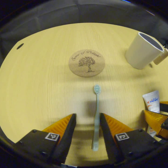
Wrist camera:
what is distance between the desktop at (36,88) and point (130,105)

~23.8 cm

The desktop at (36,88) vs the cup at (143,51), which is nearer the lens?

The cup.

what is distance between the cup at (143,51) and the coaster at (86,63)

Roughly 14.5 cm.

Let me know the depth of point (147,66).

Somewhere near 16.9 cm.

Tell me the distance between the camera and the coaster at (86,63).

About 17.8 cm from the camera.

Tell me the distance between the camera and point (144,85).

Its depth is about 15.1 cm.

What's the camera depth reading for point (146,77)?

Estimated at 15.8 cm.

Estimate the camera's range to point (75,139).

The depth is 12.5 cm.

